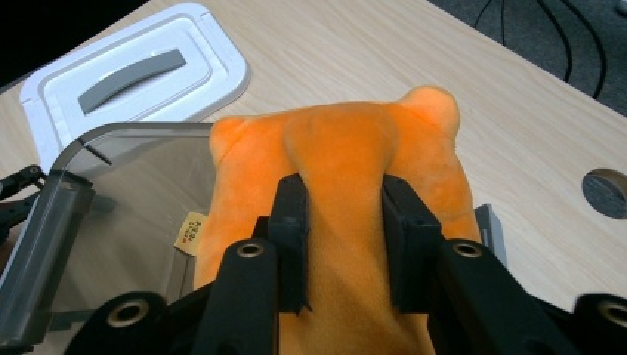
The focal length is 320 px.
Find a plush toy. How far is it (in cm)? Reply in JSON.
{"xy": [346, 170], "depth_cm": 9.6}
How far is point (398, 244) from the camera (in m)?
0.077
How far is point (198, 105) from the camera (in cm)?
35.0
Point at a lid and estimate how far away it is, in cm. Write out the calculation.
Location: (136, 70)
Edge pixels: (33, 134), (230, 42)
Apparent size = √((230 - 33)² + (134 - 42)²) = 217 px
Actual size ≈ 23.8 cm
Depth = focal length × actual size / apparent size = 320 × 23.8 / 217 = 35.1 cm
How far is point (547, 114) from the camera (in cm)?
33.0
